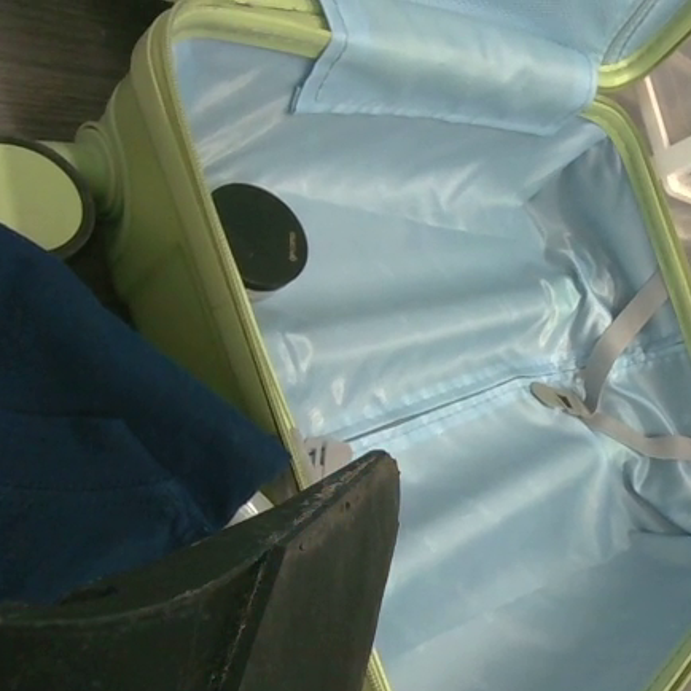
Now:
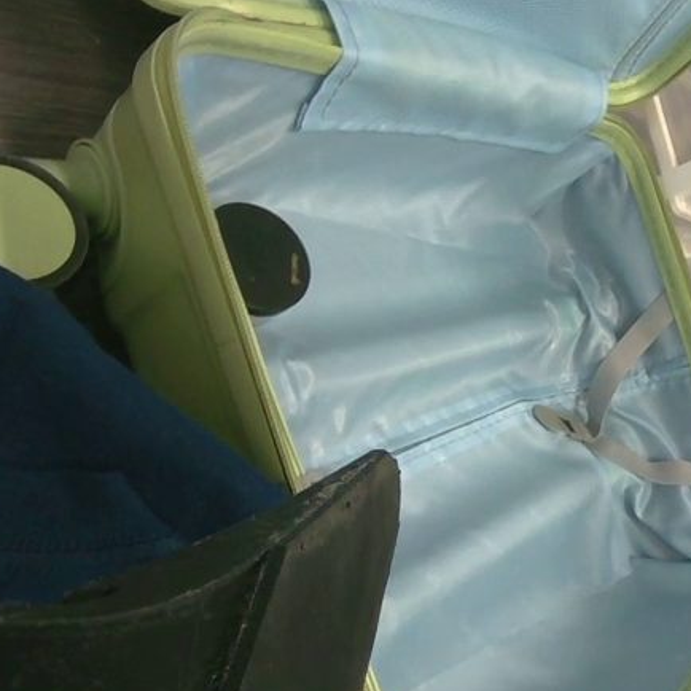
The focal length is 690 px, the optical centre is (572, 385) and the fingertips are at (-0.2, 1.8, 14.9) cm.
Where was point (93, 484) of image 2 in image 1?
[97, 429]
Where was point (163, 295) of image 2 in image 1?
[163, 265]
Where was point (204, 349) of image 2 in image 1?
[201, 313]
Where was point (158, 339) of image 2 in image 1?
[159, 307]
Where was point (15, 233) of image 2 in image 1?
[26, 208]
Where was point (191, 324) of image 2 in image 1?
[189, 290]
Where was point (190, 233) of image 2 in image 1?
[187, 208]
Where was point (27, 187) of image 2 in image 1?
[37, 165]
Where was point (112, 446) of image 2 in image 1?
[113, 396]
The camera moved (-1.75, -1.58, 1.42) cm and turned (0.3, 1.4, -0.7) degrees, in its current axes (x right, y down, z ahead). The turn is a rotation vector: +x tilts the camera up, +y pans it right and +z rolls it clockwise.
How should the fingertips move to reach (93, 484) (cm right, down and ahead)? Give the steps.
In image 1: (97, 429)
Lens distortion: small
With the camera's turn undone = (97, 429) rotated by (-0.3, -1.4, 0.7) degrees = (71, 427)
Parallax in y = 427 - 484 = -57 px
Pixels from centre = 427 - 385 = 42 px
Depth = (focal length × move down - pixels from centre × move ahead) / parallax = (690 × (-1.58) - 42 × 1.42) / (-57) = (-1090.2 - 59.64) / (-57) = -1149.84 / (-57) = 20.2 cm
Right of the camera ≈ -14.2 cm
Down from the camera ≈ 3.0 cm
Offset = (right, down, depth) - fingertips = (-14.2, 3.0, 20.2) - (-0.2, 1.8, 14.9) = (-14.0, 1.2, 5.3) cm
Would the fingertips close on that exact spot? no
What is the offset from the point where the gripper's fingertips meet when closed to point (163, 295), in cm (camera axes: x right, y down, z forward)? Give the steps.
In image 1: (163, 265)
Lens distortion: small
With the camera's turn undone = (163, 265) rotated by (-0.3, -1.4, 0.7) degrees = (142, 262)
Parallax in y = 262 - 295 = -33 px
Pixels from centre = 262 - 385 = -123 px
Depth = (focal length × move down - pixels from centre × move ahead) / parallax = (690 × (-1.58) - (-123) × 1.42) / (-33) = (-1090.2 - (-174.66)) / (-33) = -915.54 / (-33) = 27.7 cm
Right of the camera ≈ -16.6 cm
Down from the camera ≈ -3.6 cm
Offset = (right, down, depth) - fingertips = (-16.6, -3.6, 27.7) - (-0.2, 1.8, 14.9) = (-16.4, -5.4, 12.8) cm
Would the fingertips close on that exact spot? no
